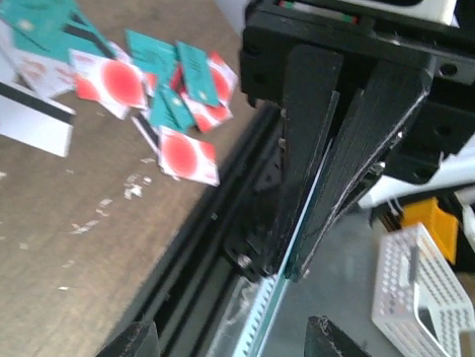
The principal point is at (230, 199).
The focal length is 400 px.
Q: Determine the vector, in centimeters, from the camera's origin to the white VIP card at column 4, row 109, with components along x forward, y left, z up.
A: [33.7, 19.3, 7.7]
